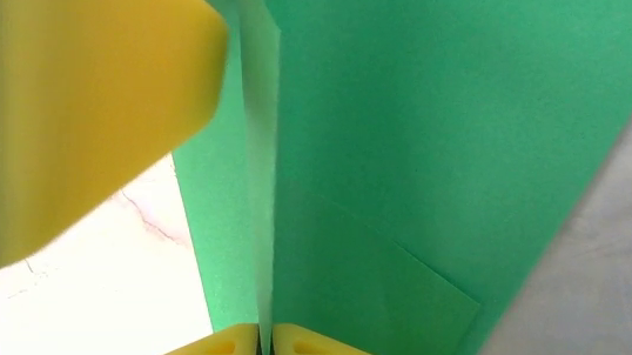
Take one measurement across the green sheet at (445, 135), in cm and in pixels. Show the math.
Real size ~ 8.3 cm
Edges: (201, 135), (617, 135)
Size in the image = 617 - 201 = 416 px
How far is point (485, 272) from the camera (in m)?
0.08
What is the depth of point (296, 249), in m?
0.10
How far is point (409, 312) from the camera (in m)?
0.09
